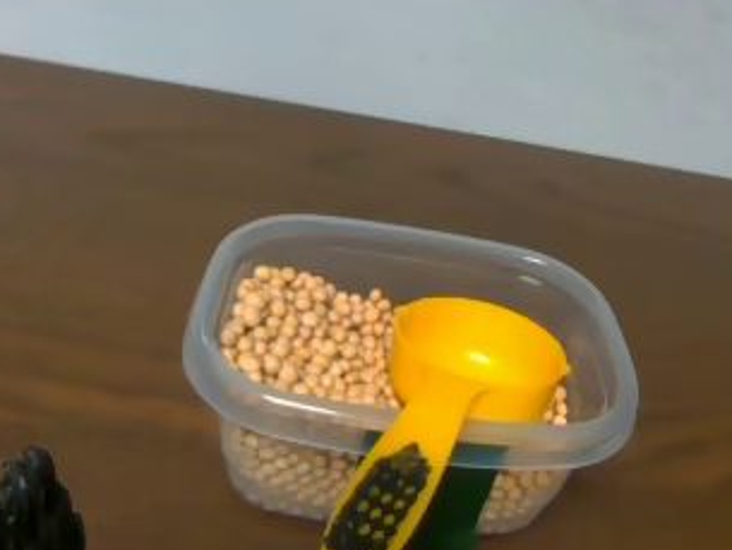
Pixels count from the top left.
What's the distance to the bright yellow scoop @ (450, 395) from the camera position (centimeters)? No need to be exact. 25 cm
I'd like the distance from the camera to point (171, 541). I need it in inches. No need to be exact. 11 in
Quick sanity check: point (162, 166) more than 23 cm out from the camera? yes
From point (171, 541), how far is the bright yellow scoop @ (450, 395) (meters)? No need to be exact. 0.11 m
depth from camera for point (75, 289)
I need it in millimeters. 384 mm
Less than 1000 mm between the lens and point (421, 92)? yes
